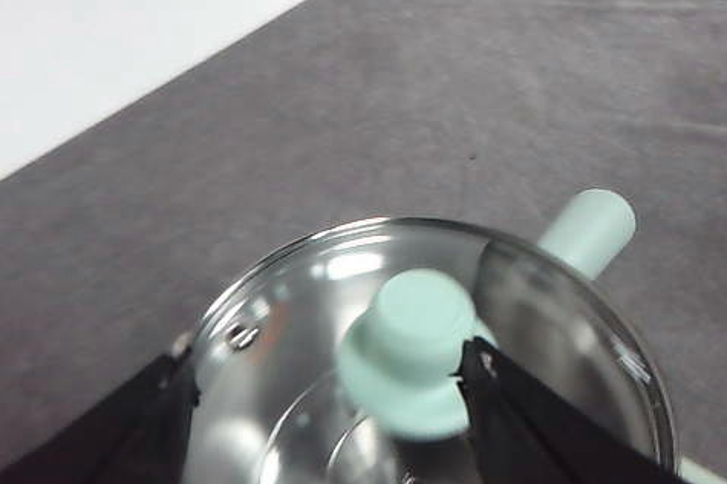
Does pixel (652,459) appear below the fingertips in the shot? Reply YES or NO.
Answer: YES
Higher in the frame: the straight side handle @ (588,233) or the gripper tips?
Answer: the straight side handle @ (588,233)
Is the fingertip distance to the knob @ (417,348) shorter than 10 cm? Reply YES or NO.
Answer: YES
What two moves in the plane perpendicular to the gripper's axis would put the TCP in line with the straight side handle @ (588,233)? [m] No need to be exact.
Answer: right by 0.12 m, down by 0.05 m
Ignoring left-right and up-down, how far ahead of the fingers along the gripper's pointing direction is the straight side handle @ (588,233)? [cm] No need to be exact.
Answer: approximately 18 cm
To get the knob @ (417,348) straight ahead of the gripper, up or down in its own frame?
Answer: down
